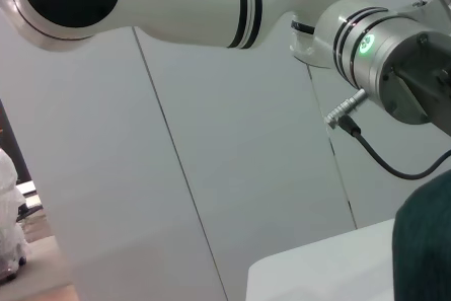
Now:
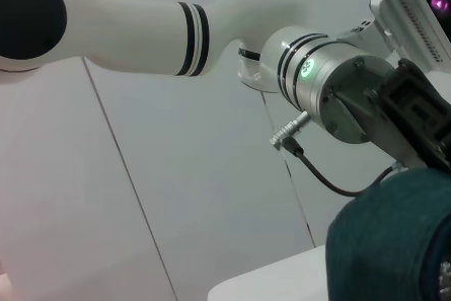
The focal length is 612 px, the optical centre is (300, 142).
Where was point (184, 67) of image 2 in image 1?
[236, 39]
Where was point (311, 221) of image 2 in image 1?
[353, 199]
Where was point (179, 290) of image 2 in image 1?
[220, 262]
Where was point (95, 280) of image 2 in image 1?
[139, 247]
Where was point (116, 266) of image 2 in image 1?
[159, 234]
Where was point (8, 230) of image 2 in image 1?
[58, 195]
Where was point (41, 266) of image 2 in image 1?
[87, 231]
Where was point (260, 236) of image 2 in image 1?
[302, 213]
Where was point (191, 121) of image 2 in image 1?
[237, 94]
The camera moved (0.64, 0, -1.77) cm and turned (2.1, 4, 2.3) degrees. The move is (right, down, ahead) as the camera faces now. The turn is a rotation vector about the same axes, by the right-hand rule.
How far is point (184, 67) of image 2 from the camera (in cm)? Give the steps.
Match in image 1: (236, 39)
Lens distortion: small
Without the rotation = (236, 39) rotated by (-2.1, -4, -2.3) degrees = (189, 65)
Parallax in x = 189 - 184 = 5 px, too small to triangulate
Estimated depth: about 49.8 cm
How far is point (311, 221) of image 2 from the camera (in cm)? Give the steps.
Match in image 1: (353, 199)
Lens distortion: small
Without the rotation = (353, 199) rotated by (-2.1, -4, -2.3) degrees = (313, 220)
Parallax in x = 313 - 311 = 2 px, too small to triangulate
Estimated depth: about 156.9 cm
